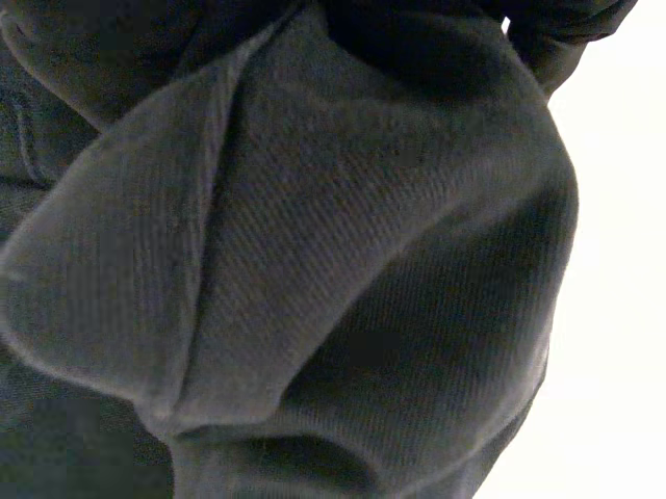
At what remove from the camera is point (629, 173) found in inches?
19.90

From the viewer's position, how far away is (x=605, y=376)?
17.05 inches

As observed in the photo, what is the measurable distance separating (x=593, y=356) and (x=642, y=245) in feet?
0.486

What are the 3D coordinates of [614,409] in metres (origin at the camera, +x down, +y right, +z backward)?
(0.170, 0.297, -0.422)

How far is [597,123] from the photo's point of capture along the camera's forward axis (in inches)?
20.92

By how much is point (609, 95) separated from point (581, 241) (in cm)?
22.0

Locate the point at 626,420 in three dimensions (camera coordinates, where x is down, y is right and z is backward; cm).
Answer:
(18.0, 30.7, -41.8)

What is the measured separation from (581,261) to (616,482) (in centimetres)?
22.9

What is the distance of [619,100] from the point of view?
0.539m

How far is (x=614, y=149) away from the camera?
0.517 m

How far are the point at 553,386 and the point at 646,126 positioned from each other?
360 mm

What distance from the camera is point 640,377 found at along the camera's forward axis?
0.430 metres

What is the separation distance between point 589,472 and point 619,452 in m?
0.037

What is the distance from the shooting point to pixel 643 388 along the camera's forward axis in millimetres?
427

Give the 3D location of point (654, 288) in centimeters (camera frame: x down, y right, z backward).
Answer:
(4.8, 36.7, -45.8)

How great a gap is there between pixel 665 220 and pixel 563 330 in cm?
18.9

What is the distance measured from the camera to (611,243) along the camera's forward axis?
479 millimetres

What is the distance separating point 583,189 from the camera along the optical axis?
1.649 feet
